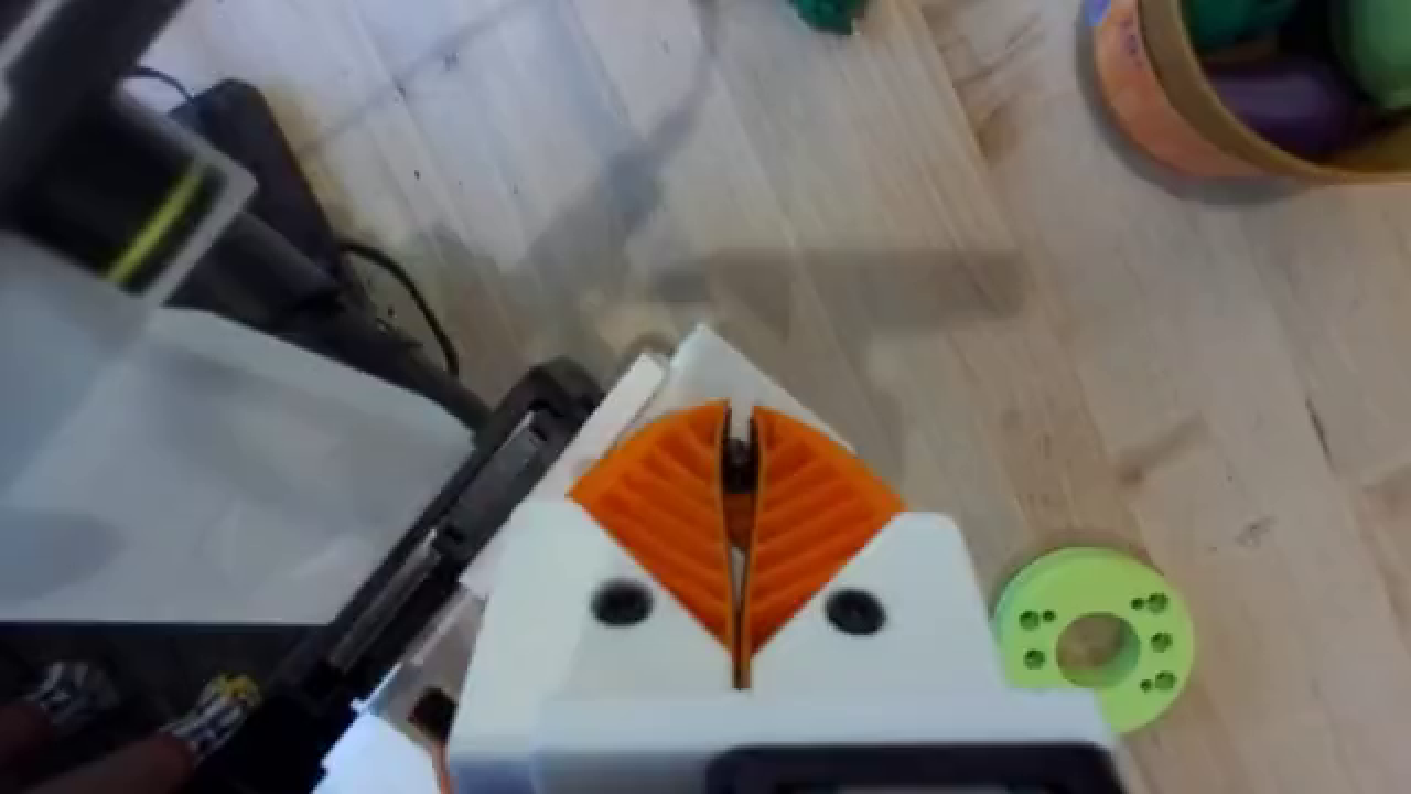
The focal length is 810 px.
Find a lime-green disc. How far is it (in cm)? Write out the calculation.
Location: (1081, 583)
Edges: (1004, 589), (1190, 675)
Size in the image = √((1190 - 1004)² + (675 - 589)²) = 205 px
Physical size ≈ 9.1 cm
Distance from the camera = focal length × physical size / size in the image = 810 × 9.1 / 205 = 36.0 cm
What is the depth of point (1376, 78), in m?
0.291
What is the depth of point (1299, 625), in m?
0.379
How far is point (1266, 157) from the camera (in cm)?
26.1
